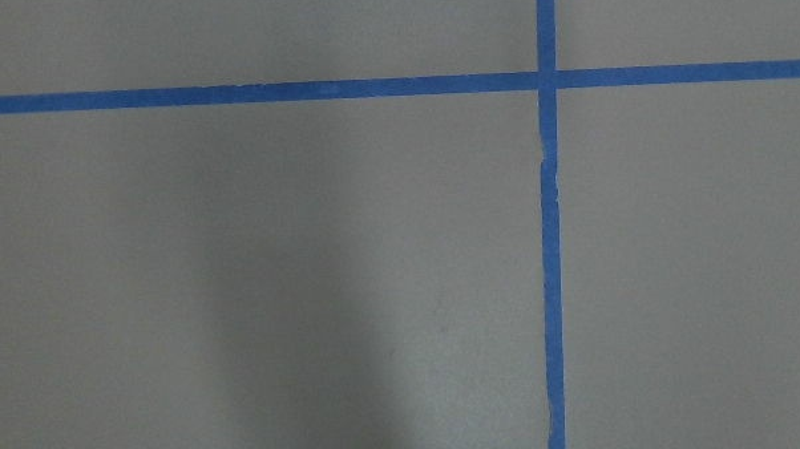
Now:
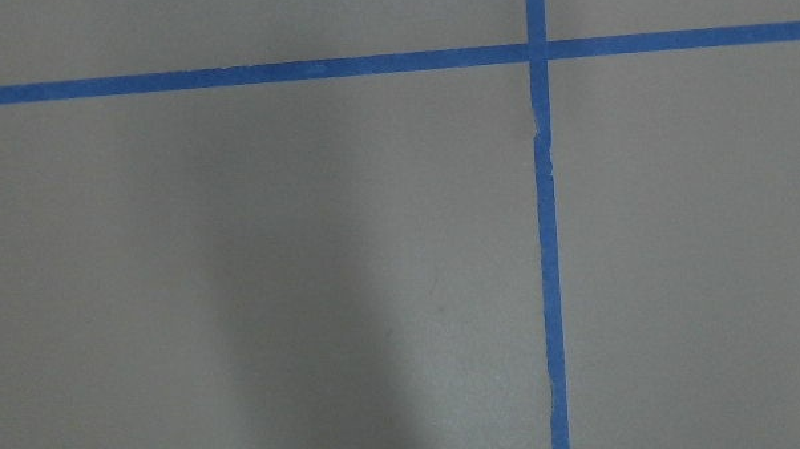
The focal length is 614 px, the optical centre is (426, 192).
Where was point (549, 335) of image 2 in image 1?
[549, 358]
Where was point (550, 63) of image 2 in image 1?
[559, 91]
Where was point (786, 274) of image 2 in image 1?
[781, 305]
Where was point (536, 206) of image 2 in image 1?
[540, 231]
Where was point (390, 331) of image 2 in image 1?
[392, 350]
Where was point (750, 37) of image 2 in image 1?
[753, 73]
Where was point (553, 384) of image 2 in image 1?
[552, 407]
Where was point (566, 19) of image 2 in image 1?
[576, 50]
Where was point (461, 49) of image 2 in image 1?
[472, 75]
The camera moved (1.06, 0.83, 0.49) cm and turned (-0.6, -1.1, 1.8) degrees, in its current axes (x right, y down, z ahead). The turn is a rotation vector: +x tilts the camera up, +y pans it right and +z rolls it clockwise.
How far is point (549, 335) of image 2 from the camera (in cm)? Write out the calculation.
In image 1: (549, 358)
Lens distortion: small
Corrected for the turn = (549, 358) rotated by (0.6, 1.1, -1.8) degrees = (566, 348)
Shift in x = 566 - 549 = 17 px
Pixels from centre = 566 - 426 = 140 px
Depth = (focal length * move right - pixels from centre * move ahead) / shift = (614 * 1.06 - 140 * 0.49) / 17 = (650.84 - 68.6) / 17 = 582.24 / 17 = 34.2 cm
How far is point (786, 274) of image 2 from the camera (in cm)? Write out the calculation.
In image 1: (781, 305)
Lens distortion: small
Corrected for the turn = (781, 305) rotated by (0.6, 1.1, -1.8) degrees = (800, 288)
Shift in x = 800 - 786 = 14 px
Pixels from centre = 800 - 426 = 374 px
Depth = (focal length * move right - pixels from centre * move ahead) / shift = (614 * 1.06 - 374 * 0.49) / 14 = (650.84 - 183.26) / 14 = 467.58 / 14 = 33.4 cm
